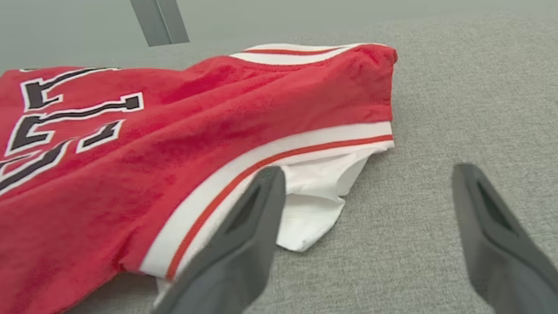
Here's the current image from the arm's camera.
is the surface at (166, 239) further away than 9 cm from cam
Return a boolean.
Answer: True
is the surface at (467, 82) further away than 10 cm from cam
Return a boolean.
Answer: True
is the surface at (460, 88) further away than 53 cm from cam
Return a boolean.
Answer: False
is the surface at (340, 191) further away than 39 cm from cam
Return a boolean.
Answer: False
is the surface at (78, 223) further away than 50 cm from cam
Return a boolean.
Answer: False
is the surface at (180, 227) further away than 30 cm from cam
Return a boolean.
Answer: False
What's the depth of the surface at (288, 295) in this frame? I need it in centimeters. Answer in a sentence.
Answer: It's about 18.9 cm away.
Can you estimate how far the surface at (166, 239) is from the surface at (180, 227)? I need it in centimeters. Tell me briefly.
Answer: 0.7 cm
